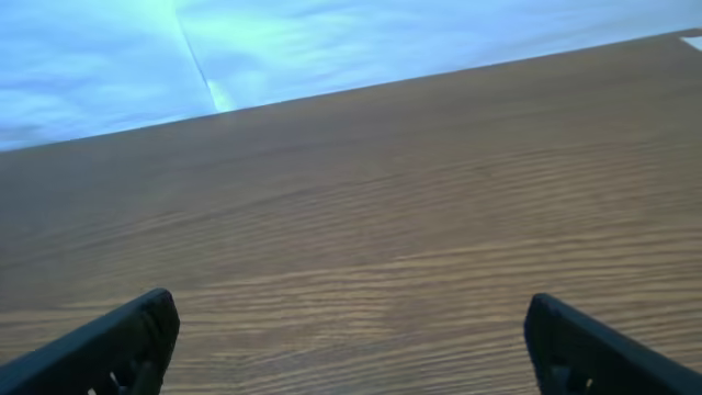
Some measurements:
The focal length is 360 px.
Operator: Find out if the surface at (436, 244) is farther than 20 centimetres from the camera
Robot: yes
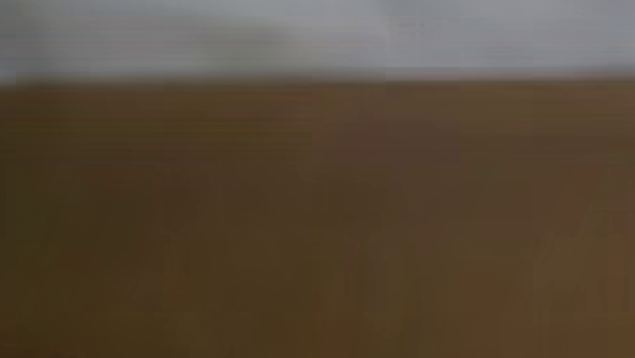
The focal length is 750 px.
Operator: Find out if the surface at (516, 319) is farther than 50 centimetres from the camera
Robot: no
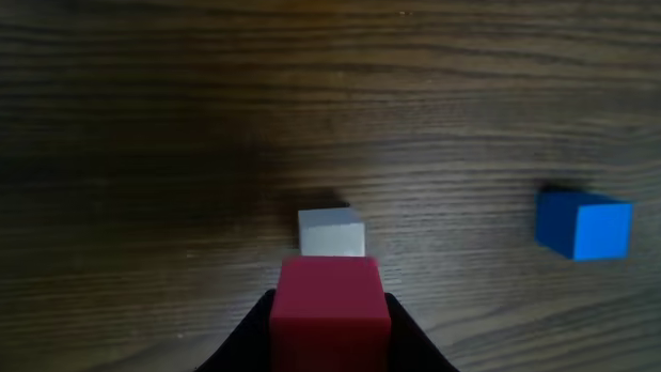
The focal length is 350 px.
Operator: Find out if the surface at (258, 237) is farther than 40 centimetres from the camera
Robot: no
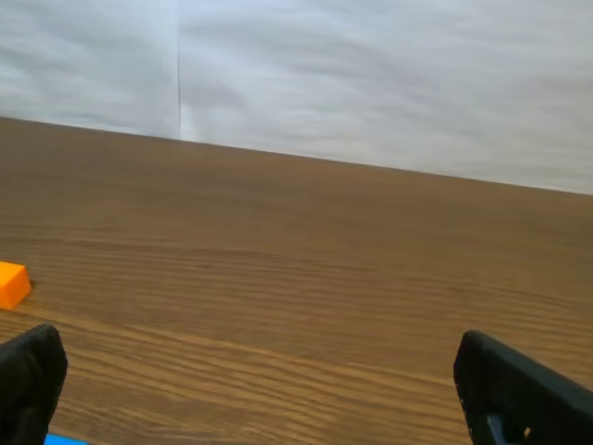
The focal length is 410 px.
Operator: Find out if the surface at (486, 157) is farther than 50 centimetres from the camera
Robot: yes
